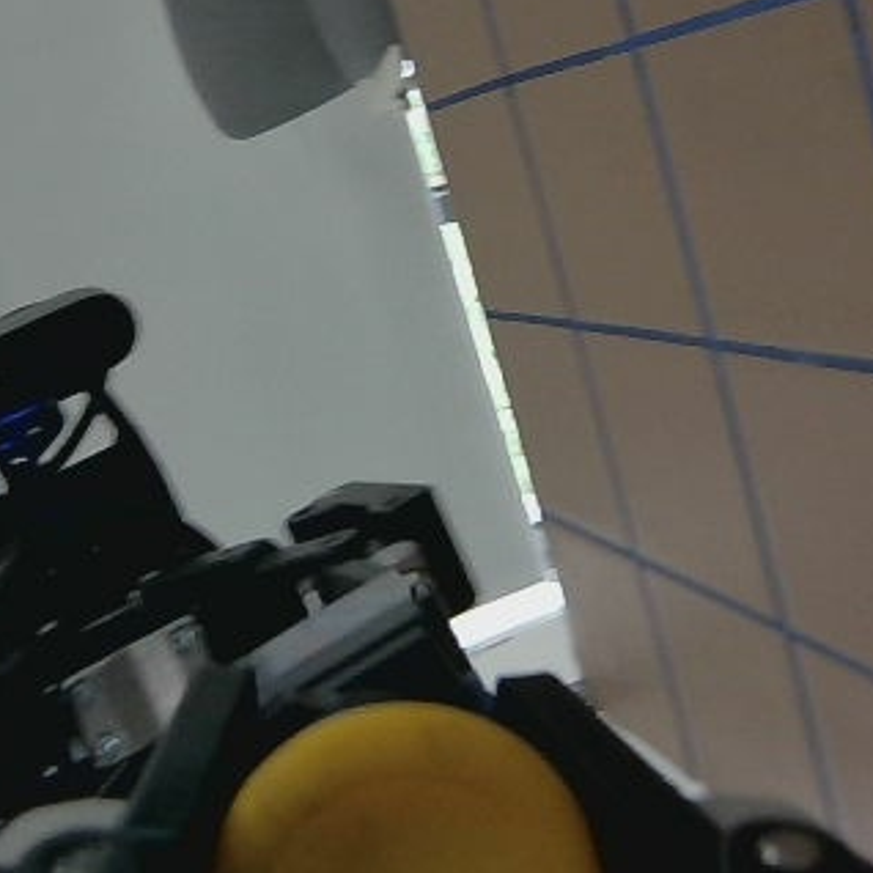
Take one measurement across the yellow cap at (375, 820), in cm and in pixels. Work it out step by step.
Physical size ≈ 3.5 cm
Endpoints: (226, 820), (583, 820)
Apparent size = 583 − 226 = 357 px
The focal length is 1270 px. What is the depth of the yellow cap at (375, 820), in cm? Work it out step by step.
Distance from the camera = focal length × physical size / apparent size = 1270 × 3.5 / 357 = 12.5 cm
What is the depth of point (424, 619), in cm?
21.8
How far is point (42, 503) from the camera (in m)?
0.321
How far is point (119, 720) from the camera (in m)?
0.261
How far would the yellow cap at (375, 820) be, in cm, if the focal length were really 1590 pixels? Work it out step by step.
Distance from the camera = focal length × physical size / apparent size = 1590 × 3.5 / 357 = 15.6 cm
